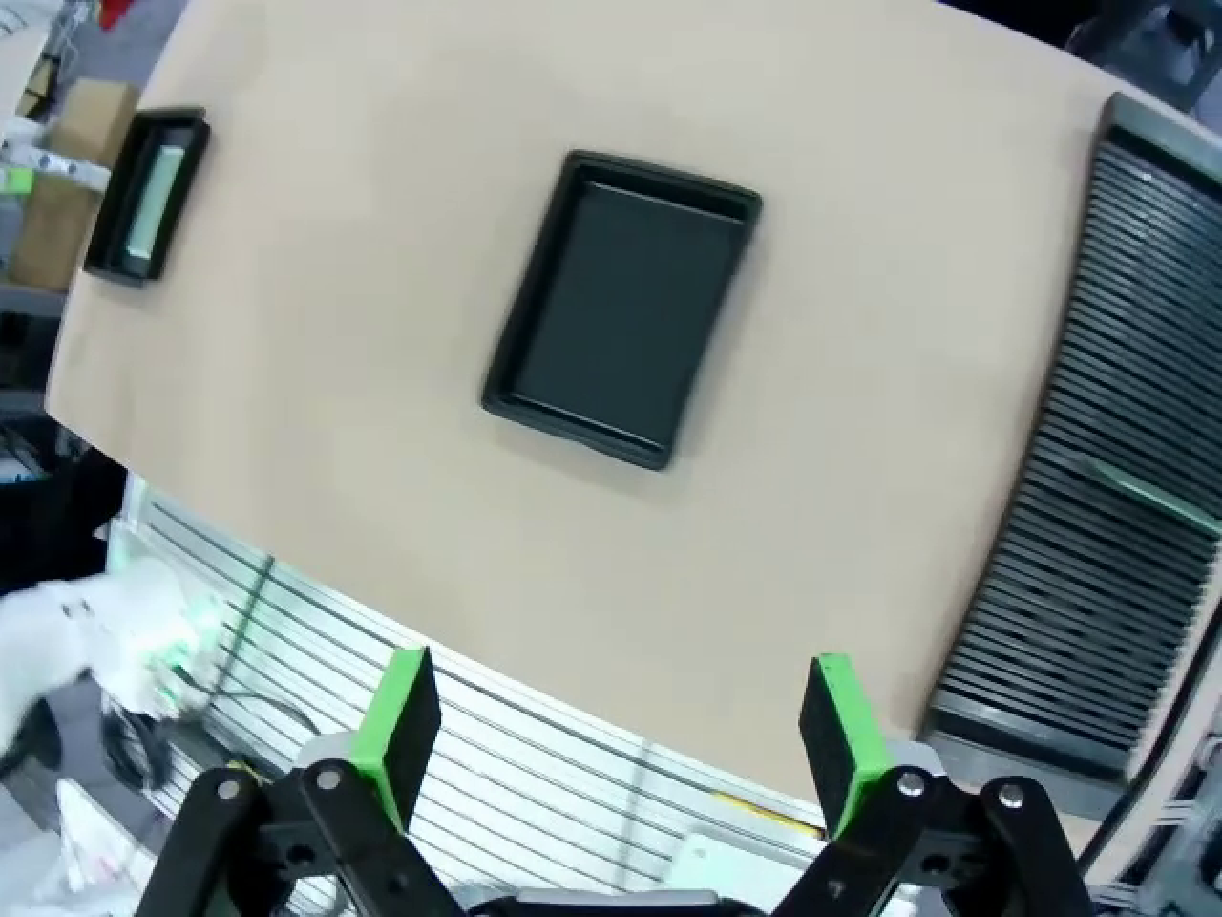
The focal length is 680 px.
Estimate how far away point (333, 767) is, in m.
0.092
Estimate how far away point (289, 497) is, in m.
0.525
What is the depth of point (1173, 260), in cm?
34.7
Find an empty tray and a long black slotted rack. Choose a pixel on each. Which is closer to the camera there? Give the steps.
Empty tray: at (621, 308), depth: about 45.7 cm
Long black slotted rack: at (1117, 381), depth: about 36.4 cm
Compare the depths: 36.4 < 45.7
Closer: long black slotted rack
